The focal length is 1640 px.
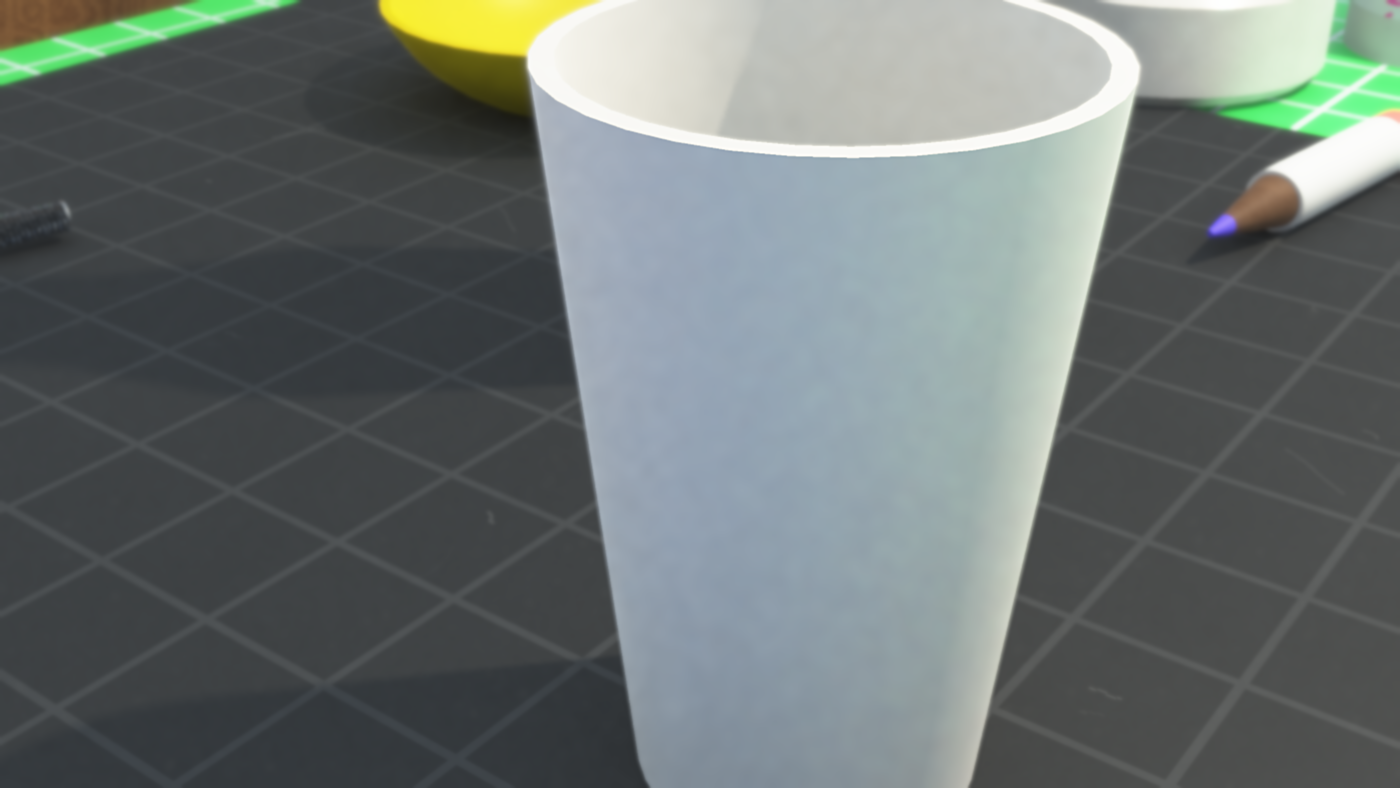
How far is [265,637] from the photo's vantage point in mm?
265

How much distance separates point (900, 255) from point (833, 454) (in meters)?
0.03

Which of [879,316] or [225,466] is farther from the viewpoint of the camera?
[225,466]

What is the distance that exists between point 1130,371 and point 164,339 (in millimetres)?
208

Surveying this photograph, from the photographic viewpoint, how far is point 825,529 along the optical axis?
18.9 cm

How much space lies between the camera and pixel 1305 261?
0.39m

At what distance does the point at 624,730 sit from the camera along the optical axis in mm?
245

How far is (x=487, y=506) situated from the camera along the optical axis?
0.30m

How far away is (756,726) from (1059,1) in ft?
1.11

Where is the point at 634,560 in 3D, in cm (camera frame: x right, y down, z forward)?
(-0.8, 2.1, 20.7)

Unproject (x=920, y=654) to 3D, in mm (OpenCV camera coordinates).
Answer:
(27, 32, 203)

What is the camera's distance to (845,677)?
0.663 feet

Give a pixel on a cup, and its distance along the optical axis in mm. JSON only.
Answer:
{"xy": [822, 355], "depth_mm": 175}

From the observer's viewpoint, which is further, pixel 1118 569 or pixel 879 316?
pixel 1118 569

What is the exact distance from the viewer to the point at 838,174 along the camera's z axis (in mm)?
163

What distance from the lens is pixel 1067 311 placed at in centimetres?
18.8

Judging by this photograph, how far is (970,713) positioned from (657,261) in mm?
81

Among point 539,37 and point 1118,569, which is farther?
point 1118,569
